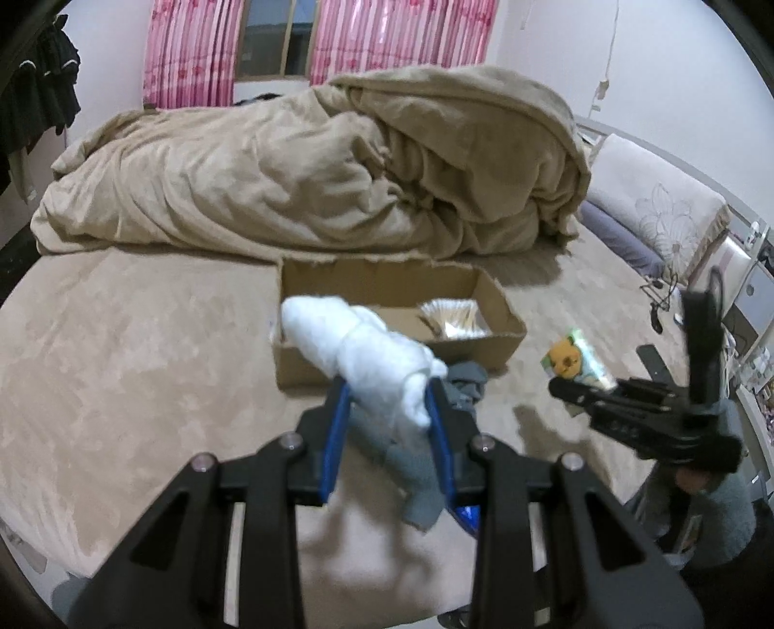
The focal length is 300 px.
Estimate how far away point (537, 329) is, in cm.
40.9
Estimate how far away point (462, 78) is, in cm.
28.5
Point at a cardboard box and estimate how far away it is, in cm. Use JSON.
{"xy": [388, 287], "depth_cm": 35.8}
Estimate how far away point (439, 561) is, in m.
0.172
